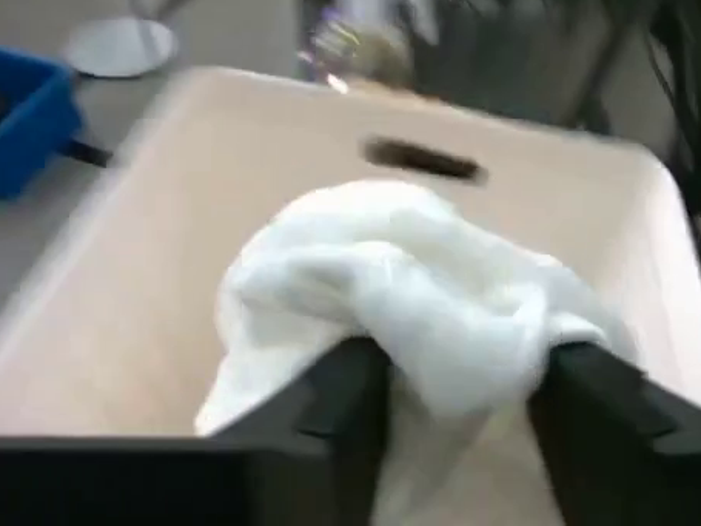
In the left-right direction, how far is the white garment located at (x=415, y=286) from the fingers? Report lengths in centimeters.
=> left by 1.1
